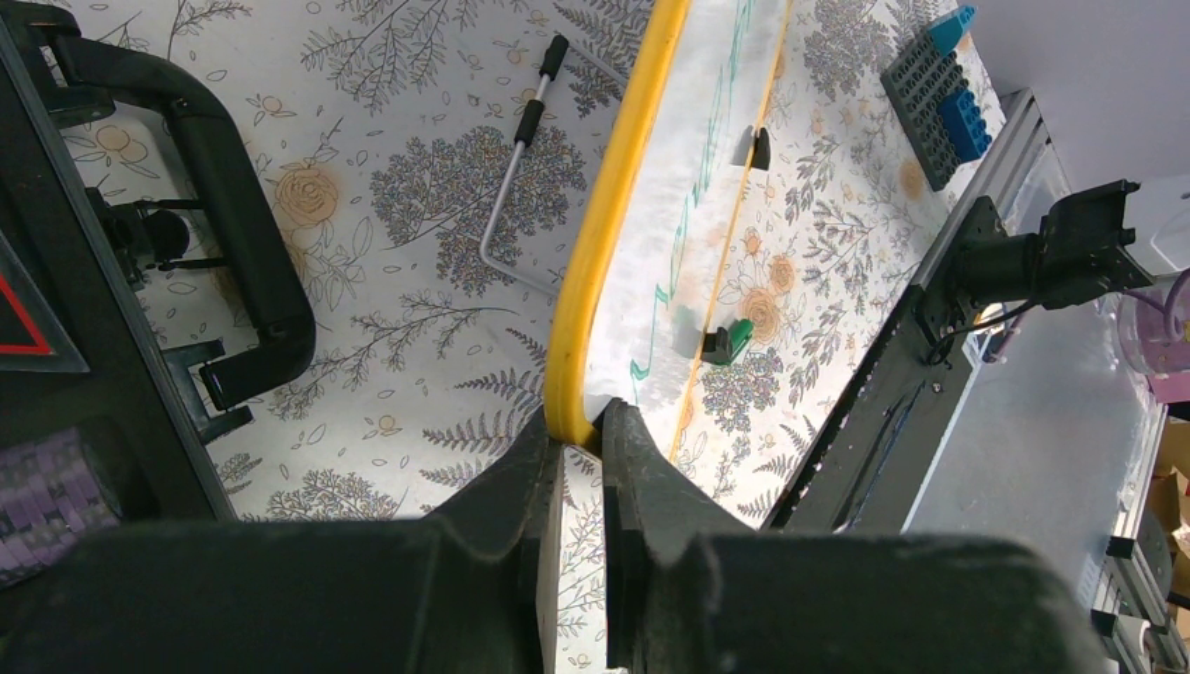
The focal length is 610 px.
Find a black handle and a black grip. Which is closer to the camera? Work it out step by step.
Black handle: at (150, 84), depth ≈ 22.9 cm
Black grip: at (535, 108), depth ≈ 34.8 cm
Depths: 22.9 < 34.8
Closer: black handle
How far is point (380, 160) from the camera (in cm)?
30.5
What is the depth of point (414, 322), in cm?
30.9
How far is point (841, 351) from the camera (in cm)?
50.0
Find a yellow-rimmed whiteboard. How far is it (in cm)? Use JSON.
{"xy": [646, 263], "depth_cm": 16.0}
